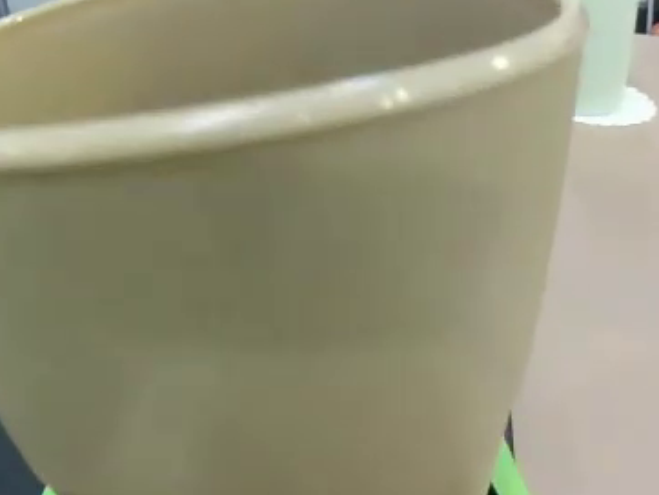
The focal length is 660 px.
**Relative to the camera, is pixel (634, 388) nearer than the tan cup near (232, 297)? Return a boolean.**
false

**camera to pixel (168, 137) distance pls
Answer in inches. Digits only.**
1.8

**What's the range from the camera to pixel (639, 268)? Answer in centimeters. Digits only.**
29.0

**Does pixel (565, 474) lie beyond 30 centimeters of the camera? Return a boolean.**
false

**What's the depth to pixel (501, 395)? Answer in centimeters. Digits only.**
7.5

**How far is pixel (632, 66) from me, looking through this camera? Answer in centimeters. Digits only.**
52.4

